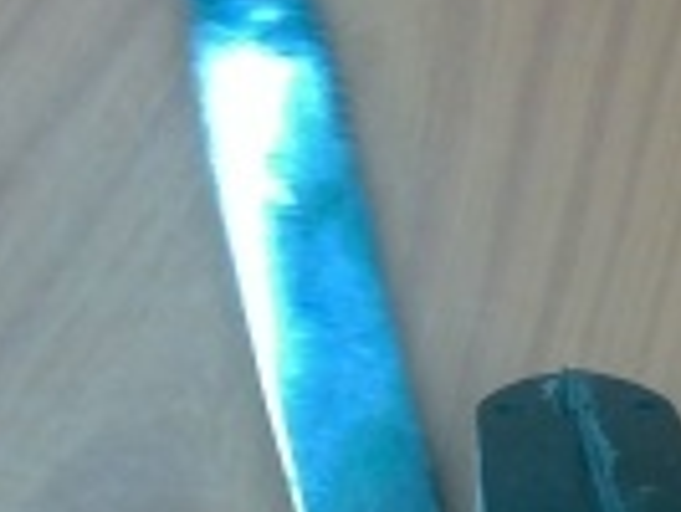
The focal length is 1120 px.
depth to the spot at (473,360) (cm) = 12.3
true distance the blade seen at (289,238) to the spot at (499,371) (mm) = 28
